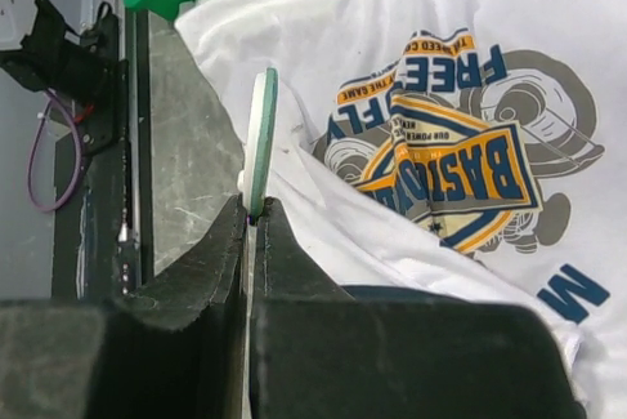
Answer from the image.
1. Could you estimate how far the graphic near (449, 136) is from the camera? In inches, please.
14.5 in
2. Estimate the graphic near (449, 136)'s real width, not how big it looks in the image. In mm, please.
168 mm
